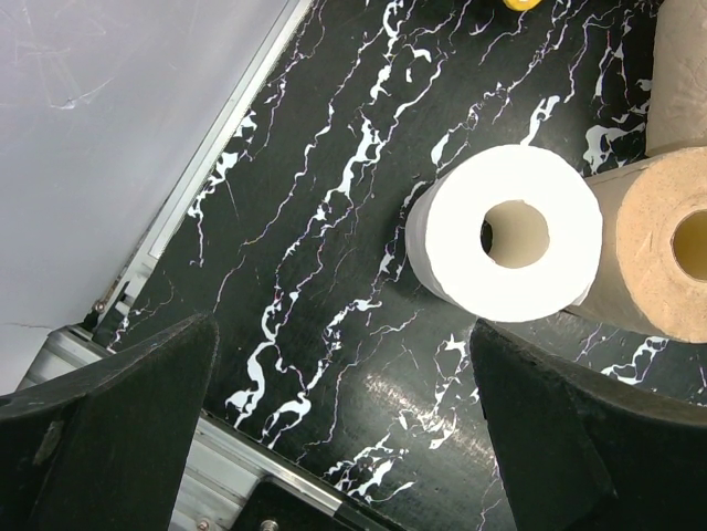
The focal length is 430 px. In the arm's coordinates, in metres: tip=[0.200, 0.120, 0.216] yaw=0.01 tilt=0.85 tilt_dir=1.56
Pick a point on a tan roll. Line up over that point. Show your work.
Tan roll: pixel (649, 288)
Going straight down, the gripper lands at: (339, 287)
Offset right in the picture: about 0.177 m
Offset up in the picture: about 0.006 m
Picture right, in the arm's axes = (cos(yaw), sin(yaw)) = (cos(0.01), sin(0.01)) = (1.000, 0.010)
Picture up, in the arm's axes = (-sin(yaw), cos(yaw)) = (-0.010, 1.000)
Move = offset right * picture right + offset up * picture up = 0.177 * (1.000, 0.010) + 0.006 * (-0.010, 1.000) = (0.177, 0.008) m
New position = tip + move = (0.200, 0.120) + (0.177, 0.008) = (0.377, 0.128) m
Distance to move = sqrt(0.177^2 + 0.008^2) = 0.177 m
Lined up before the move (within 0.02 m)? 0.177 >= 0.02, so no
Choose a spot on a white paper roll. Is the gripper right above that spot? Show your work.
White paper roll: pixel (538, 207)
Going straight down, the gripper lands at: (339, 287)
Offset right in the picture: about 0.115 m
Offset up in the picture: about 0.053 m
Picture right, in the arm's axes = (cos(yaw), sin(yaw)) = (cos(0.01), sin(0.01)) = (1.000, 0.010)
Picture up, in the arm's axes = (-sin(yaw), cos(yaw)) = (-0.010, 1.000)
Move = offset right * picture right + offset up * picture up = 0.115 * (1.000, 0.010) + 0.053 * (-0.010, 1.000) = (0.114, 0.054) m
New position = tip + move = (0.200, 0.120) + (0.114, 0.054) = (0.314, 0.174) m
Distance to move = sqrt(0.114^2 + 0.054^2) = 0.126 m
Lined up (within 0.02 m)? 0.126 >= 0.02, so no
